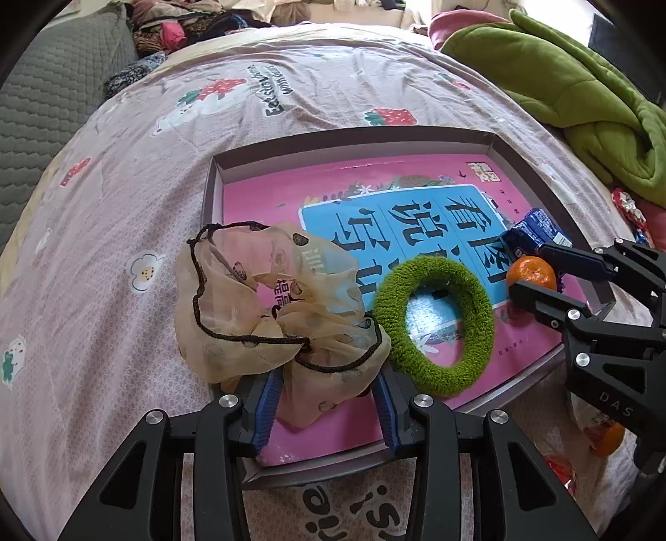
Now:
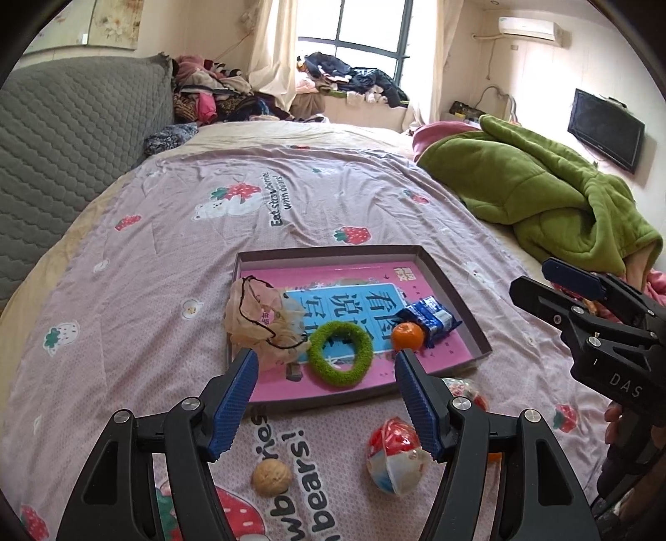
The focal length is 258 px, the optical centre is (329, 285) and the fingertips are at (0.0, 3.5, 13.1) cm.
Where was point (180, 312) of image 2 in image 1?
[128, 283]
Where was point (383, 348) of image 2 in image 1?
[494, 300]
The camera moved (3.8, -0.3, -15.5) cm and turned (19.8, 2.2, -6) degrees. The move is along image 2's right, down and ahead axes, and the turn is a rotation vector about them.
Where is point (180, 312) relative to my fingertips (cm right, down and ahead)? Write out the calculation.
Same point in image 1: (128, 283)
Lens distortion: too large to triangulate
Estimated depth ≈ 28.8 cm
Right of the camera ≈ -18.9 cm
Down from the camera ≈ 3.4 cm
From the fingertips = (right, down, depth) - fingertips = (-18.9, 3.4, 28.8) - (0.0, 3.5, 13.1) = (-18.9, -0.1, 15.7) cm
If I closed now, would that point be between the fingertips? no
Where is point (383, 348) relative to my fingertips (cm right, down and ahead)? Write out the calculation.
Same point in image 1: (494, 300)
Lens distortion: too large to triangulate
Estimated depth ≈ 29.3 cm
Right of the camera ≈ 6.4 cm
Down from the camera ≈ 7.4 cm
From the fingertips = (right, down, depth) - fingertips = (6.4, 7.4, 29.3) - (0.0, 3.5, 13.1) = (6.4, 3.9, 16.2) cm
If I closed now, would that point be between the fingertips? no
